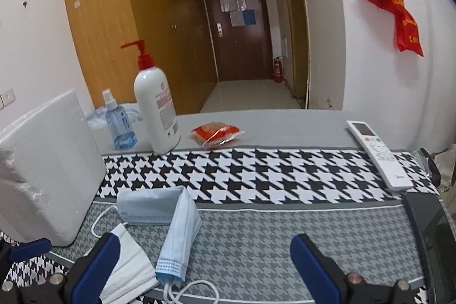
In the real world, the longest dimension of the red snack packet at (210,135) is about 7.6cm.
